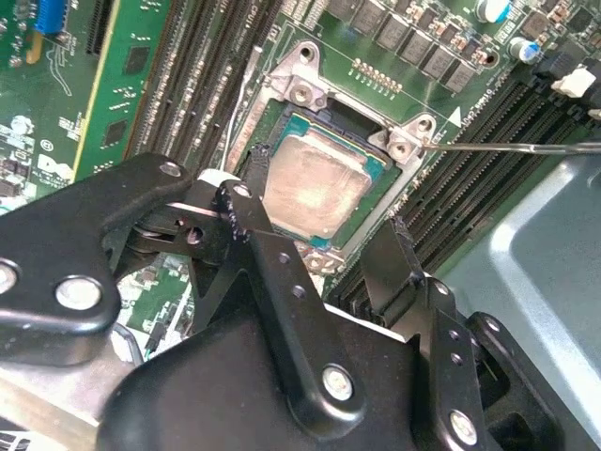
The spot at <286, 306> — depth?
7.1 cm.
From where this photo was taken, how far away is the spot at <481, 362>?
10.2 cm.
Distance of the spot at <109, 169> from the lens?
8.8 cm.
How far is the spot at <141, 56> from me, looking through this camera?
12.7 cm.
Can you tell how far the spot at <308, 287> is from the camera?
8.0 cm.
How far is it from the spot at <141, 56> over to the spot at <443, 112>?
11.6 cm.
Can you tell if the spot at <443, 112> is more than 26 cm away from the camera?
No.
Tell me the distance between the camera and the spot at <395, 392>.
7.4 cm.
